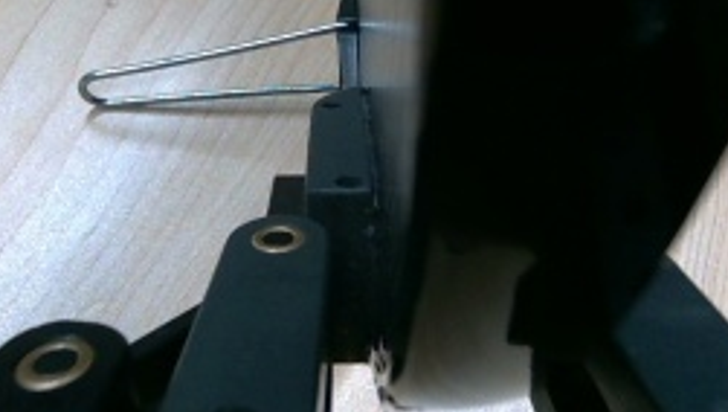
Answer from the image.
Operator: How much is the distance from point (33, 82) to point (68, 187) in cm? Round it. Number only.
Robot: 4
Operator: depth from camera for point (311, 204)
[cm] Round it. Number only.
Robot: 9
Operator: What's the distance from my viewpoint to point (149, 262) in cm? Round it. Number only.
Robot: 15
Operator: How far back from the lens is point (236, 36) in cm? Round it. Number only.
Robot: 19
